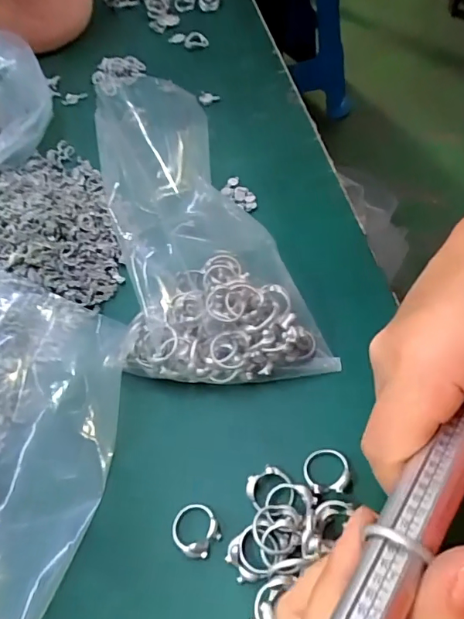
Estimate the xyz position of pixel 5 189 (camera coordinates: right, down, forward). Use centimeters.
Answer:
(-17.5, -9.3, 37.3)

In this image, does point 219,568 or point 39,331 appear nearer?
point 219,568

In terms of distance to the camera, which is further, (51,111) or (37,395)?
(51,111)

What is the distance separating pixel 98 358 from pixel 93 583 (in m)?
0.124

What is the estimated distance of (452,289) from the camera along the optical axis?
0.187 meters

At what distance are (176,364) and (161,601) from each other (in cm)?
12.4

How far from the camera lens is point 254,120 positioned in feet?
1.355

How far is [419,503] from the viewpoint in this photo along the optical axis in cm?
15.7

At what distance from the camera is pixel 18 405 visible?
299mm

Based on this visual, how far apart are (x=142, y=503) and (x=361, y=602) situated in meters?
0.155

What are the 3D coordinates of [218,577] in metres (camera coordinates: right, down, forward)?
(-0.007, 0.133, 0.239)

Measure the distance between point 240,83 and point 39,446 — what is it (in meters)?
0.343

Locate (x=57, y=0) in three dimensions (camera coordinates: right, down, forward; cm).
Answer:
(-17.1, -30.3, 47.1)

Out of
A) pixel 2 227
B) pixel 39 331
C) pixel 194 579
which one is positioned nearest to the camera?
pixel 194 579

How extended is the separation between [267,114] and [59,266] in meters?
0.219

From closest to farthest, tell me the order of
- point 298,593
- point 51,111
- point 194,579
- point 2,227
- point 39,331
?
point 298,593 → point 194,579 → point 39,331 → point 2,227 → point 51,111

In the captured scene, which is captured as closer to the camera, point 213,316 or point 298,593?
point 298,593

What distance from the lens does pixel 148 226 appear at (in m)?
0.358

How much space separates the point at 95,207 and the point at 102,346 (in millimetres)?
121

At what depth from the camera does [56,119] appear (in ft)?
1.457

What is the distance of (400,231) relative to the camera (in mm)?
770

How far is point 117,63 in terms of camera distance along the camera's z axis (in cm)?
47.0

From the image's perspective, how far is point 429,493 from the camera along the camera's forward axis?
0.523 ft
